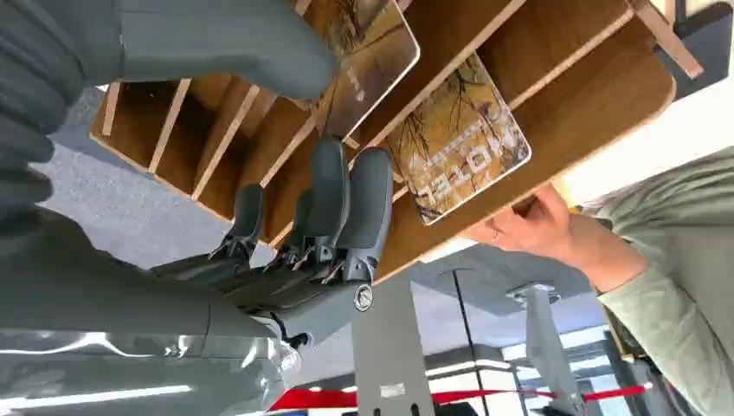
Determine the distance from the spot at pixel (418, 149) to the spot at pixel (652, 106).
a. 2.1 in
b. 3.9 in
b
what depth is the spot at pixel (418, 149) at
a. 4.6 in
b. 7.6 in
b
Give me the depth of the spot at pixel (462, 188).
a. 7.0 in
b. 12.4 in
a
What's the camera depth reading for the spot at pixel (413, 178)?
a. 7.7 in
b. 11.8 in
a
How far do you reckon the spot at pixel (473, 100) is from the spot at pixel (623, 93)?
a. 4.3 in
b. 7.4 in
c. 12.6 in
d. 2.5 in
d
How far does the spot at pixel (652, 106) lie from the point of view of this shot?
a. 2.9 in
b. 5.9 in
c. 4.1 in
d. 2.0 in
b
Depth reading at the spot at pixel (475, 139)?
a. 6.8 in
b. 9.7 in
a
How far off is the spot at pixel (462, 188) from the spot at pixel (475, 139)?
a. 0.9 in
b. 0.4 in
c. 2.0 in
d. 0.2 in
a
